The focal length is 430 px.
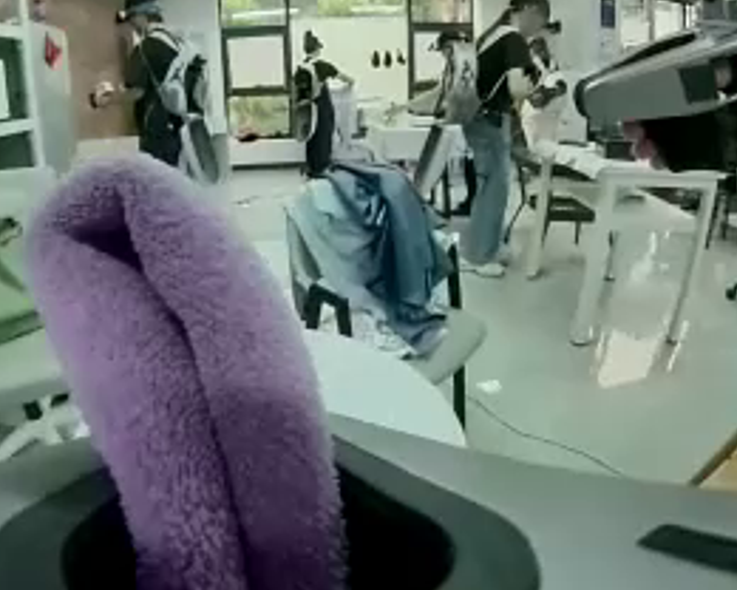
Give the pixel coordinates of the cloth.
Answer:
(199, 446)

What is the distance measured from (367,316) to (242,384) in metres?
1.210

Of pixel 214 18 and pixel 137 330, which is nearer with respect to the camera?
pixel 137 330

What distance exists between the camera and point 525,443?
1.529 metres

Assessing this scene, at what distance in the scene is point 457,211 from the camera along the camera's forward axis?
3.675m

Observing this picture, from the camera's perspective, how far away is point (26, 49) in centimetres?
127.3

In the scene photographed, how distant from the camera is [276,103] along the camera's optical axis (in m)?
5.008

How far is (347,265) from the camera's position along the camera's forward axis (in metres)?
1.312

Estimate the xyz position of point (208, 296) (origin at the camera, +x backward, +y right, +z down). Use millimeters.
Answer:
(-67, -26, 1)

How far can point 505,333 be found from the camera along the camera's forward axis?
84.24 inches

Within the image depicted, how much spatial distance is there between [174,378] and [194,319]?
0.010m

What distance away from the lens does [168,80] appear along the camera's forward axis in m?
2.057

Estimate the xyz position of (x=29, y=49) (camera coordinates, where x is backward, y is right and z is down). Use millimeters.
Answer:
(-1289, -1461, -1068)

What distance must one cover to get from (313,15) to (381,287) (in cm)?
455.9

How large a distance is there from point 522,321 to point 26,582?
2352mm

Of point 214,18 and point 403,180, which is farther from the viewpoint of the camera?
point 214,18

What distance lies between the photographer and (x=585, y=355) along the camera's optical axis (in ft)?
6.515

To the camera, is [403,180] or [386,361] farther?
[403,180]
